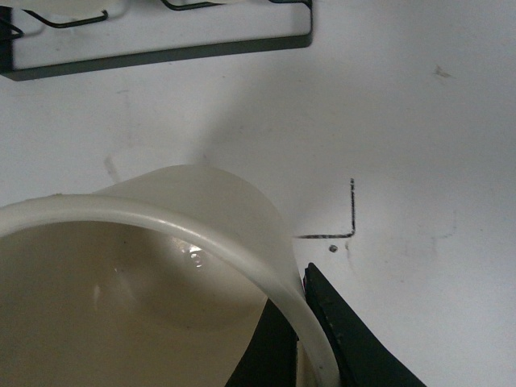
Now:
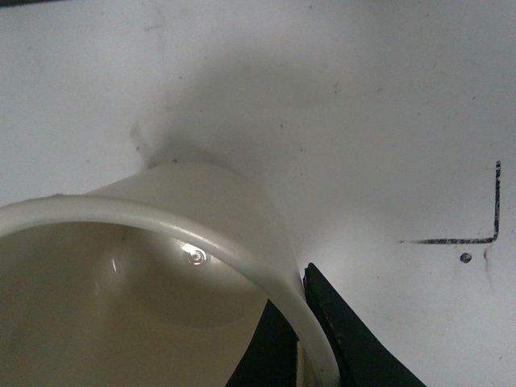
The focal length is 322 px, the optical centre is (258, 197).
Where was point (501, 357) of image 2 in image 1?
hidden
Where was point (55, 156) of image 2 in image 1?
[54, 178]
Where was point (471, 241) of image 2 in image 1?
[336, 236]
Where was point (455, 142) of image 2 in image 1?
[321, 165]
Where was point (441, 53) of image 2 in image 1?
[309, 106]
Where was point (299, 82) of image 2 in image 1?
[216, 126]
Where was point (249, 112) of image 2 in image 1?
[183, 147]
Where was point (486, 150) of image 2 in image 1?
[343, 171]
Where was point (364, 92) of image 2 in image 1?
[259, 132]
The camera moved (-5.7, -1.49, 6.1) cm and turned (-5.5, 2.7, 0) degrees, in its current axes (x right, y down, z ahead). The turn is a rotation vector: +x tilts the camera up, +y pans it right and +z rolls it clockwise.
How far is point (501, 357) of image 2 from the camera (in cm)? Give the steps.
Same point in image 1: hidden, so can't triangulate
Depth ≈ 14.7 cm
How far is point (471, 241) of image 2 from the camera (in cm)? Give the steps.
Same point in image 1: (336, 236)
Lens distortion: small
Without the rotation = (336, 236) rotated by (5.5, -2.7, 0) degrees = (320, 205)
Shift in x = 320 - 471 = -151 px
Pixels from centre = 320 - 258 = 62 px
Depth = (focal length × move right - pixels from centre × move ahead) / shift = (322 × (-5.7) - 62 × 6.1) / (-151) = (-1835.4 - 378.2) / (-151) = -2213.6 / (-151) = 14.7 cm
